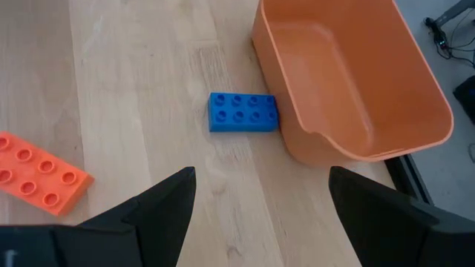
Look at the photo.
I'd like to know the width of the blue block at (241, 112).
0.034 meters

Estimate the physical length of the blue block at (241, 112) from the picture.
0.064 meters

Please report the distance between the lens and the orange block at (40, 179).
0.157 meters

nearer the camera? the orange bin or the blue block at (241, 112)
the blue block

